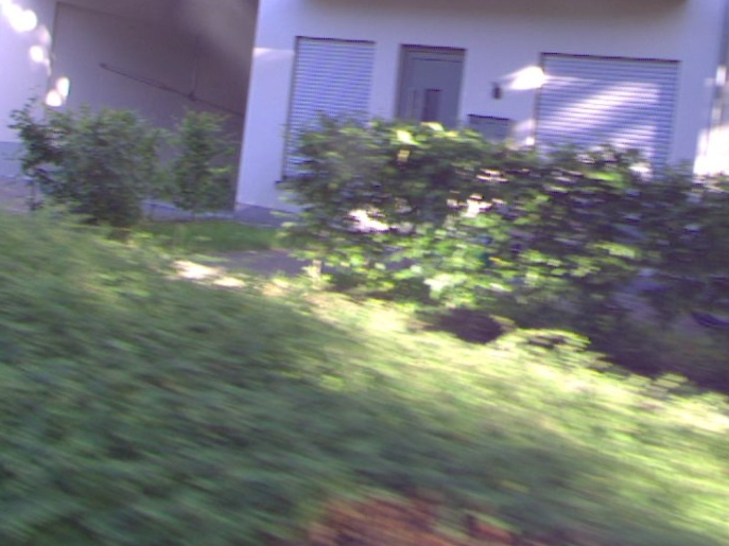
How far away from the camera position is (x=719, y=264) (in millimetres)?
7046

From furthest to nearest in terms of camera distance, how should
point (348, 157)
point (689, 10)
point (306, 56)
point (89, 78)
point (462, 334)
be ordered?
point (89, 78)
point (306, 56)
point (689, 10)
point (348, 157)
point (462, 334)

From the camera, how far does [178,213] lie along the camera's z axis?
51.1ft

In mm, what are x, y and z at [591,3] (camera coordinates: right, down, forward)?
(2585, -2940, 11487)

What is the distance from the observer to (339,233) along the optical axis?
9086 mm

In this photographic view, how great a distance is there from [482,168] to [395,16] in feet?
18.6

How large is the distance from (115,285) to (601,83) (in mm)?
7977

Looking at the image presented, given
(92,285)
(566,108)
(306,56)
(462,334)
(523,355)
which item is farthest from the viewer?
(306,56)

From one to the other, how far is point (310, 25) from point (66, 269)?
31.8 ft

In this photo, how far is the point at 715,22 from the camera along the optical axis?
1059 centimetres

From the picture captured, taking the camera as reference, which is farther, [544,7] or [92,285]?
[544,7]

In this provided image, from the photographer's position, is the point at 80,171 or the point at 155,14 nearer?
the point at 80,171

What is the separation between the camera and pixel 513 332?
8301 millimetres

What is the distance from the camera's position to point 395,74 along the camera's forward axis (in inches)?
521

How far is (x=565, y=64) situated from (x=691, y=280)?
5.27m

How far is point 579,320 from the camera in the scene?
775cm

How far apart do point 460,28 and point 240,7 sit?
9.28 meters

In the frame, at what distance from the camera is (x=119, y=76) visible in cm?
2050

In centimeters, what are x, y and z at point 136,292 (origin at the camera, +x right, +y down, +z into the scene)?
(-102, 7, 494)

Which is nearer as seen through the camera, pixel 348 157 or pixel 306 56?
pixel 348 157

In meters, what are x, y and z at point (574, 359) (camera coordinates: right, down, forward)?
(1.55, 0.61, 7.61)

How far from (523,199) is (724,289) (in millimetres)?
1621

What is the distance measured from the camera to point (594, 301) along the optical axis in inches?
300
